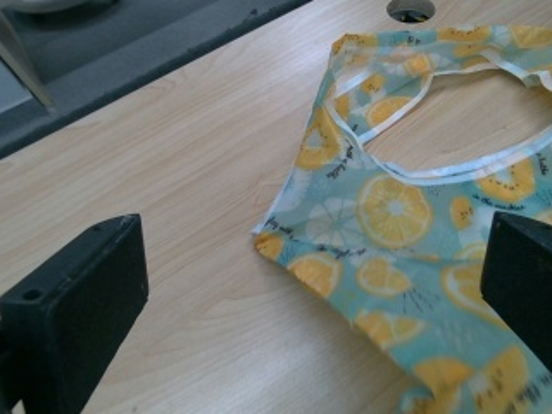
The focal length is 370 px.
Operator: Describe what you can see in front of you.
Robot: A teal fabric item with a yellow lemon print and white-edged opening lies on a light wood-grain table. Two black gripper fingers show at the left and right edges of the view. Beyond the table's edge, a dark grey floor is visible at the top left.
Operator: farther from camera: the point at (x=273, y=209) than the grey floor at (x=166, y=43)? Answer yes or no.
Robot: no
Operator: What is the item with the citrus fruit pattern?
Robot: A thin fabric item, likely a tote bag
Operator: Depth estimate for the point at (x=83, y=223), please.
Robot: 29.2cm
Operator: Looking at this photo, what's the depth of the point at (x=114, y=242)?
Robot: 7.9cm
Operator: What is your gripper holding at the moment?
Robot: My gripper doesn't appear to be holding anything; its fingers are wide open.
